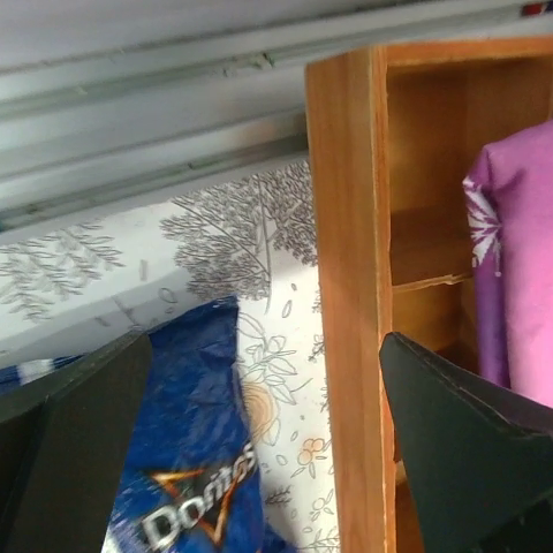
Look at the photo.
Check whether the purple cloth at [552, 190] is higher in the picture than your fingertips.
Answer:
Yes.
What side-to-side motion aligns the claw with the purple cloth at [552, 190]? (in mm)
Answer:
91 mm to the right.
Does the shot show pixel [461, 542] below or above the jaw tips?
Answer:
Below.
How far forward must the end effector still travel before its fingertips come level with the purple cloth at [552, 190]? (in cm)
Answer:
Approximately 3.0 cm.
